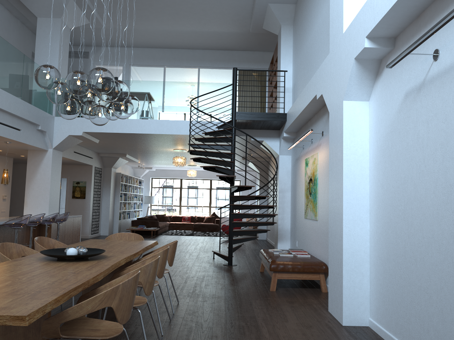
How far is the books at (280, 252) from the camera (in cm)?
701.4
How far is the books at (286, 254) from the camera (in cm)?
675.0
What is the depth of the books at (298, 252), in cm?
705.7
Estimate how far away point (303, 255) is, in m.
6.709
